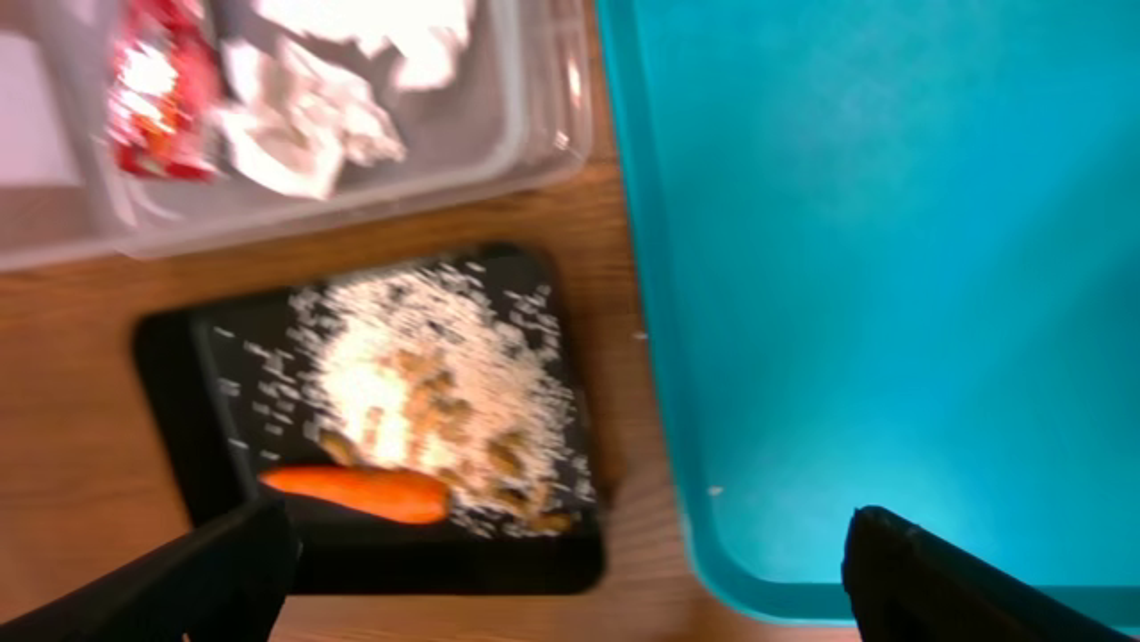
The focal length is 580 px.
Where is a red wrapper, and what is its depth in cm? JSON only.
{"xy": [164, 98], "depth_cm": 31.0}
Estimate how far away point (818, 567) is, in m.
0.30
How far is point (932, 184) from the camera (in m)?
0.25
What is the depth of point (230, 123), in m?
0.29
